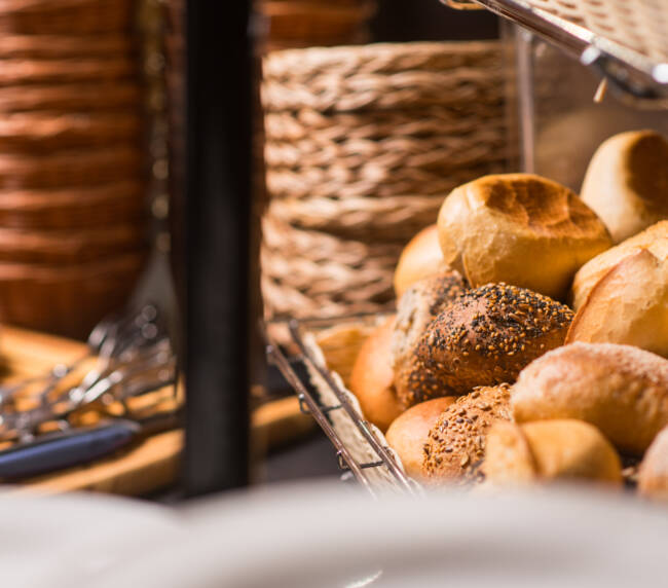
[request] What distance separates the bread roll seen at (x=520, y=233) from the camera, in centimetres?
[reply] Roughly 59.5cm from the viewpoint.
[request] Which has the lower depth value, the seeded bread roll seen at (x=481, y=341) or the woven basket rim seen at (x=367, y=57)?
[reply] I'd say the seeded bread roll.
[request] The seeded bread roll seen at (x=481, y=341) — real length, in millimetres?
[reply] close to 94mm
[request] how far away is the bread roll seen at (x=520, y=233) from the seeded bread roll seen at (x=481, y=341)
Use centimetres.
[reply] ~6.8cm
